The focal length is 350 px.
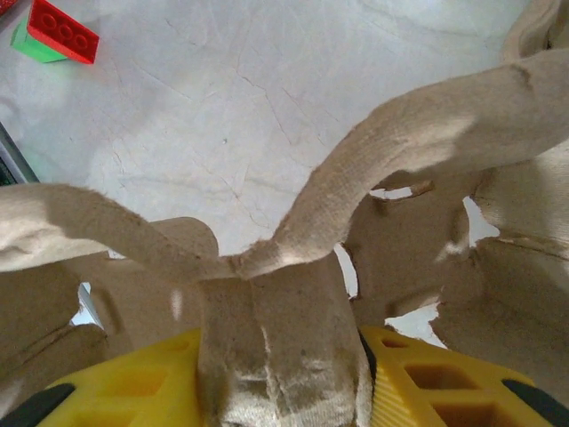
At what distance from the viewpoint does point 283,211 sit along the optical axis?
0.999ft

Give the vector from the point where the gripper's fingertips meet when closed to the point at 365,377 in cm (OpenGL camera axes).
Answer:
(1.5, 0.3, 2.4)

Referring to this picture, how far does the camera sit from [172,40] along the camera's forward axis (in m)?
0.35

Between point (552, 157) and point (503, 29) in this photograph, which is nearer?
point (552, 157)

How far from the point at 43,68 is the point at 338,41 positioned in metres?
0.32

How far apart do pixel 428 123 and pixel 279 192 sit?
249 millimetres

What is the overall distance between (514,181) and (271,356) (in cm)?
8.0

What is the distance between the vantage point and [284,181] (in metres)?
0.31

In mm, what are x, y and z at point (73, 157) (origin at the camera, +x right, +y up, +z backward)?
(-215, 59, -360)

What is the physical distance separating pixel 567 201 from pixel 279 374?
8.3cm

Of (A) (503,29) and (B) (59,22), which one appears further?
(B) (59,22)

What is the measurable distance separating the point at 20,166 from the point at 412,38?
16.39 inches

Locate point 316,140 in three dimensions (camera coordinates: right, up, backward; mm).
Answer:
(32, 65, -306)

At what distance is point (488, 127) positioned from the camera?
0.06 m

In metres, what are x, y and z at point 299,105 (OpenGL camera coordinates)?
(0.017, 0.098, -0.314)

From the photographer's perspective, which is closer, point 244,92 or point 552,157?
point 552,157

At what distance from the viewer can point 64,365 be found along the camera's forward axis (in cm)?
10.7

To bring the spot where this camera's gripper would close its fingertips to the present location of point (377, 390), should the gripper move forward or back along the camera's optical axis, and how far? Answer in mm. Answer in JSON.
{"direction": "back", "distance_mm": 24}

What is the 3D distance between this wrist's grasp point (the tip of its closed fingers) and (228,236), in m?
0.23

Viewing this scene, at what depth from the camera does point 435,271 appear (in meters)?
0.11

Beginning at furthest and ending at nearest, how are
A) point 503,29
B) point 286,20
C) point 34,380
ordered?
1. point 286,20
2. point 503,29
3. point 34,380

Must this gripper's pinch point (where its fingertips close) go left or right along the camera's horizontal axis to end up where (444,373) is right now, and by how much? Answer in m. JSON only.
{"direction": "right", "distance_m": 0.032}

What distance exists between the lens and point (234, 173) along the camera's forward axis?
0.32m

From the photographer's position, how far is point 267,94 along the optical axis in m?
0.32

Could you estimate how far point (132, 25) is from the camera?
1.202 feet

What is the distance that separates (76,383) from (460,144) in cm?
8.6

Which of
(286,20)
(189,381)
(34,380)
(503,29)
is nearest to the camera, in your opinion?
(189,381)
